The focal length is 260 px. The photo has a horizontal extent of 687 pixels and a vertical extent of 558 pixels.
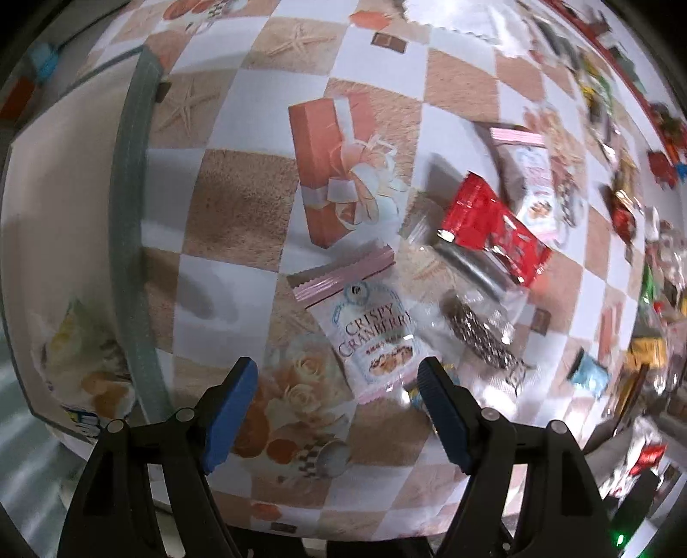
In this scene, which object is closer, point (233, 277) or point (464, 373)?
point (233, 277)

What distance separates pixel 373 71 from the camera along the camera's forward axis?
0.416 feet

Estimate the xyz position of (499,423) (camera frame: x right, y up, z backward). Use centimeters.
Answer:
(5.0, -4.0, -6.3)

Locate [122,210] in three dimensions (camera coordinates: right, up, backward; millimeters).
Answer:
(-122, 47, -108)

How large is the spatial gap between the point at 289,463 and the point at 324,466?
0.026m

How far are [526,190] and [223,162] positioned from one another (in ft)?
0.609

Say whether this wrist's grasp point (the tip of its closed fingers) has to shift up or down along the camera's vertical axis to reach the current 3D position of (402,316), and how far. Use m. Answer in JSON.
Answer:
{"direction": "up", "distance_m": 0.022}

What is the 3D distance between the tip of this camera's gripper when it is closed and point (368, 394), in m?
0.038

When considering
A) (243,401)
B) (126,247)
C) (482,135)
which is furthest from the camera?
(482,135)

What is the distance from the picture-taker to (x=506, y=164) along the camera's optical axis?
13.1 centimetres

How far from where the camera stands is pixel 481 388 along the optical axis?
167mm

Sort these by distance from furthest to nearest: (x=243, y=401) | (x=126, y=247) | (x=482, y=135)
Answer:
1. (x=482, y=135)
2. (x=126, y=247)
3. (x=243, y=401)

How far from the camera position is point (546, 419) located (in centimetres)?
18.5

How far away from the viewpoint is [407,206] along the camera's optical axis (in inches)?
5.62

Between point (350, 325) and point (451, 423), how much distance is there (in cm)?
7.3

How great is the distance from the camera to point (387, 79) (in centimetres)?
12.8

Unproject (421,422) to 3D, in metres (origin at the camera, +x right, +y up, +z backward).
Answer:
(0.061, -0.092, -0.166)

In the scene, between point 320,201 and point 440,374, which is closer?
point 440,374

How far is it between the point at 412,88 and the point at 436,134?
37 millimetres

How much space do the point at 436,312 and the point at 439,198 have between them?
69 mm

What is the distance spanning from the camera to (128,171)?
0.107 metres

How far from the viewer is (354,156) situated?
13.6cm

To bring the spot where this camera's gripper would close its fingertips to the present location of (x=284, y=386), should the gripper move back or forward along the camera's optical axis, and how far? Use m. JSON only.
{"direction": "forward", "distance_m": 0.023}

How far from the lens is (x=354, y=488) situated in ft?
0.566

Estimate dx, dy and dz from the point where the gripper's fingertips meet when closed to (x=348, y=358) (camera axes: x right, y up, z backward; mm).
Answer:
(6, 1, -6)

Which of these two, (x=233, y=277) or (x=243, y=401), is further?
(x=233, y=277)

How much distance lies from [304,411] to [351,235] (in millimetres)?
113
